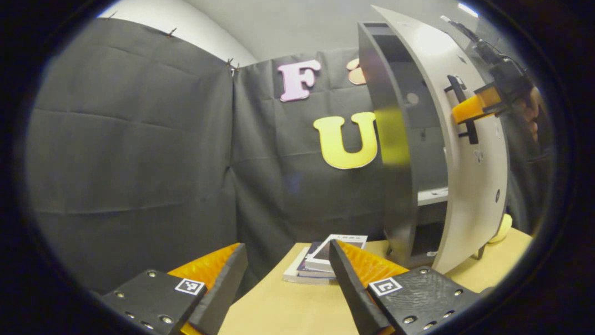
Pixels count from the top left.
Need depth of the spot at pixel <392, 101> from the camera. approximately 42.4 cm
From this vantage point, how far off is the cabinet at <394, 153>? approximately 51.3 cm
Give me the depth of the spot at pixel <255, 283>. approximately 100.5 cm
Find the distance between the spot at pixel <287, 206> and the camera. approximately 98.4 cm
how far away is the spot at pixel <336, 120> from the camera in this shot approximately 94.3 cm
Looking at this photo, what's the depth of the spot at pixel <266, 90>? approximately 107.5 cm
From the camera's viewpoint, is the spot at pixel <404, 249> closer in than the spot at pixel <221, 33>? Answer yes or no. yes
